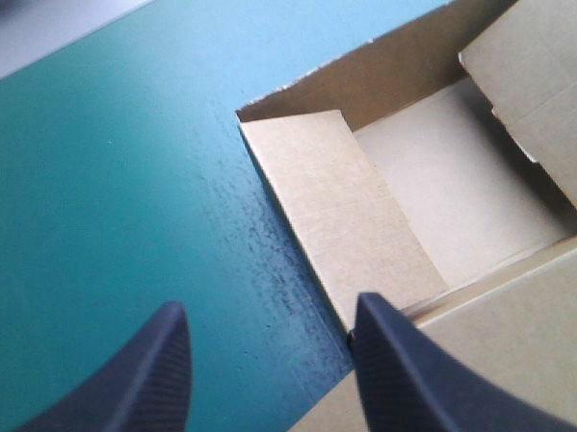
By my estimate, the box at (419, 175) is 447 millimetres from the camera.
To line up with the box, the gripper must shift right.
